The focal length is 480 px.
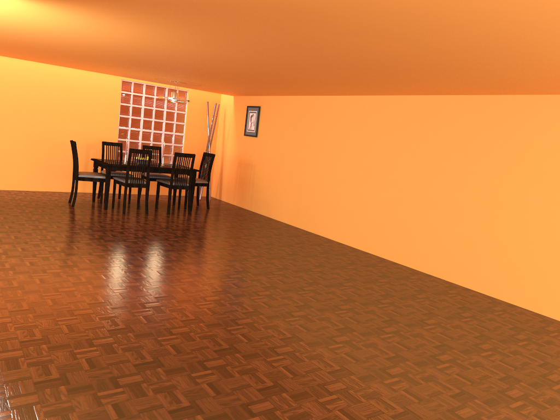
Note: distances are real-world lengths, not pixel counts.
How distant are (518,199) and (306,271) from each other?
1.86 metres

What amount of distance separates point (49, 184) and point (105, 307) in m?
4.63

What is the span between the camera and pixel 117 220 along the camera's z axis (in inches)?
215

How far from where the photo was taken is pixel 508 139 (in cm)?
408

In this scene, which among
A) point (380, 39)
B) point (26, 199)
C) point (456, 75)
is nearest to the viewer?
point (380, 39)

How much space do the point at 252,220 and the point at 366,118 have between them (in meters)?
2.08

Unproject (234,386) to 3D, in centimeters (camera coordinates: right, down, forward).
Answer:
(-20, 80, 219)

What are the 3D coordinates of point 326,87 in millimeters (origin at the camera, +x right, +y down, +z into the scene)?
(485, -1290, 5094)

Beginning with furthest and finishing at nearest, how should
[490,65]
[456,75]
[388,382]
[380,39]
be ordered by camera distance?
[456,75], [490,65], [380,39], [388,382]

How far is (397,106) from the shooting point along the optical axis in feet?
16.6

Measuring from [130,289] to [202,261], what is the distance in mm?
978

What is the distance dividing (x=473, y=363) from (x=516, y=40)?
1.73 meters

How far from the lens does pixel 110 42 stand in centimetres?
384

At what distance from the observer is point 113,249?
4.24 metres

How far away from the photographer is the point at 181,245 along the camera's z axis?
4.67m

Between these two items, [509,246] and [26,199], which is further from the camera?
[26,199]

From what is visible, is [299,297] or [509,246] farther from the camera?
[509,246]

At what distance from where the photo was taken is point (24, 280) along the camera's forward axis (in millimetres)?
3207

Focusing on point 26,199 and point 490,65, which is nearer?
point 490,65

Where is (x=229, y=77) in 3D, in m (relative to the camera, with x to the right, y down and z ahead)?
(-0.55, -1.44, 5.26)

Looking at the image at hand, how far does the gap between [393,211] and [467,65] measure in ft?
7.37

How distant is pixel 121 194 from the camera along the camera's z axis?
7.39 metres

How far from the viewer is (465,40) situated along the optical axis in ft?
7.93
